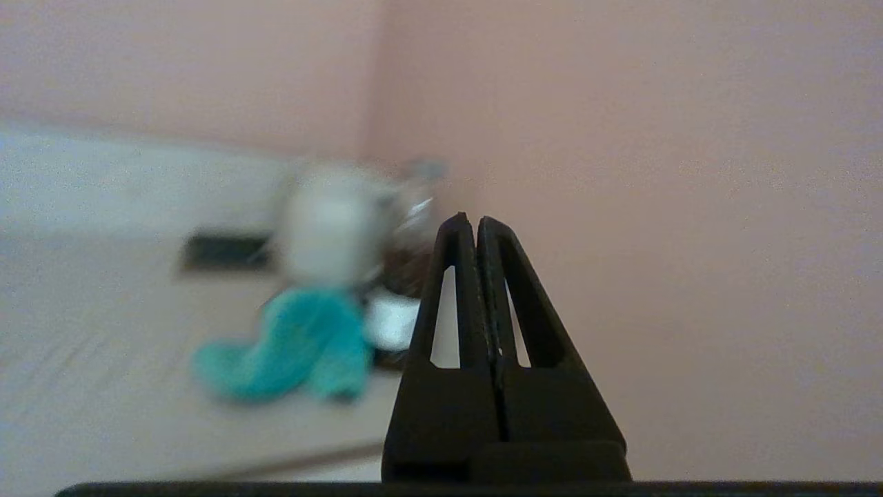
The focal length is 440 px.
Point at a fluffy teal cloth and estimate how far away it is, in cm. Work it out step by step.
Pixel: (311, 349)
Opposite edges: (201, 348), (363, 340)
Apparent size = √((363 − 201)² + (348 − 340)²) = 162 px
Physical size ≈ 15.7 cm
Distance from the camera = focal length × physical size ÷ apparent size = 440 × 15.7 ÷ 162 = 42.6 cm
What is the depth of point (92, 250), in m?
0.609
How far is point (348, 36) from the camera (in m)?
0.736
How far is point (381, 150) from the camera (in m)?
0.722
